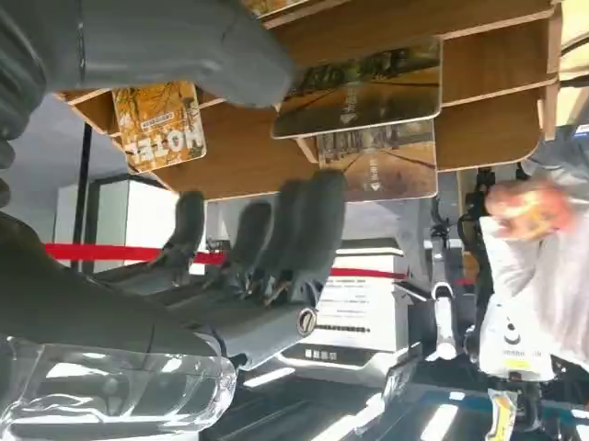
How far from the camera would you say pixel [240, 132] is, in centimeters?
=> Depth: 22.2 centimeters.
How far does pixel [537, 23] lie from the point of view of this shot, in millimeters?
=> It's 139 millimeters away.
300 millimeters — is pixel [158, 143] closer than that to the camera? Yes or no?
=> yes
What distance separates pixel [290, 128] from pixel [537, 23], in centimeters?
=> It comes to 9.3 centimeters.
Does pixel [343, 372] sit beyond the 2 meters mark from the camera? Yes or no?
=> yes
